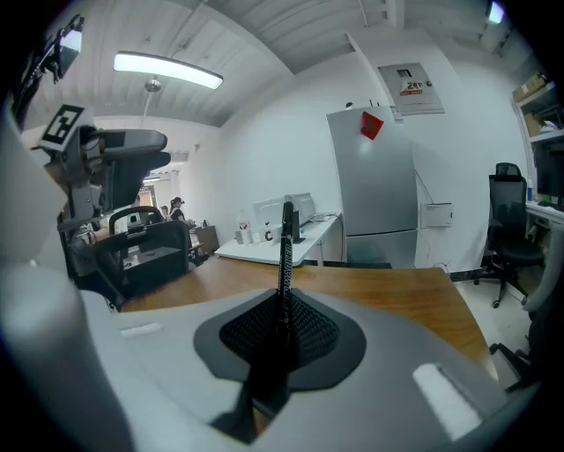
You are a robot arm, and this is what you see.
Please compute the straight-line distance between the spot at pixel column 236, row 199 and the spot at pixel column 206, row 222. Answer in feet. Roughly is fine. Looks like 5 ft.
Does the camera see the spot at pixel column 310, row 219 at a greater distance than the spot at pixel column 236, row 199? True or false? false
Could you tell me how far apart the spot at pixel column 219, row 123 and the spot at pixel column 271, row 165 really are in feet? Roughly is fine. Straight line: 5 ft.
Could you estimate how far the spot at pixel column 256, row 196 is from the camera in feet? Roughly is fine. Approximately 6 ft.
Which is the more distant of the spot at pixel column 206, row 222 and the spot at pixel column 360, row 211? The spot at pixel column 206, row 222 is farther.
Camera distance of the spot at pixel column 219, row 123 in feet? Roughly is fine. About 7 ft from the camera.
What distance separates the spot at pixel column 271, row 165 from the camera in feet? Roughly is fine. The depth is 6 ft.
